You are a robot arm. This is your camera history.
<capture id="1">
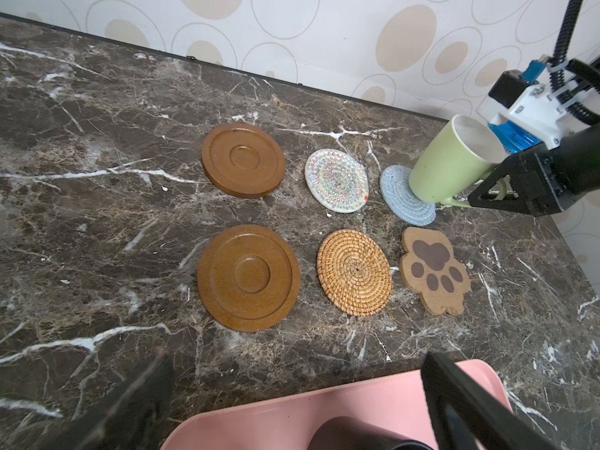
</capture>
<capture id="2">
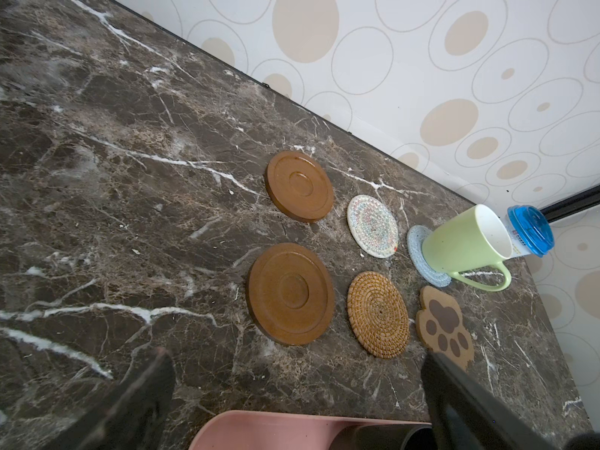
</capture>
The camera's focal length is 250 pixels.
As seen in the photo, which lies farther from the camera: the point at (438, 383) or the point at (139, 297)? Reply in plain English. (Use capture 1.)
The point at (139, 297) is farther.

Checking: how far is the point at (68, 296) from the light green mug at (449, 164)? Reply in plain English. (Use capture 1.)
Roughly 17 in in a straight line.

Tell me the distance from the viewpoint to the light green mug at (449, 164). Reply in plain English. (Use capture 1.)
Looks like 13 in.

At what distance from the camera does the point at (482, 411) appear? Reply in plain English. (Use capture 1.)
That's 3 in.

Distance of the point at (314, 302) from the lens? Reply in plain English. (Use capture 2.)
I'd say 12 in.

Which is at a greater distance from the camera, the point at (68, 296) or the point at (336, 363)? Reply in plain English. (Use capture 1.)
The point at (336, 363) is deeper.

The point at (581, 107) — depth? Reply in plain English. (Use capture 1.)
Its depth is about 10 in.

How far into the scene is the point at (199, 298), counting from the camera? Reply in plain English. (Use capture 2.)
Depth: 10 in.

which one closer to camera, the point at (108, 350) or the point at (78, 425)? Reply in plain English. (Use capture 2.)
That's the point at (78, 425).

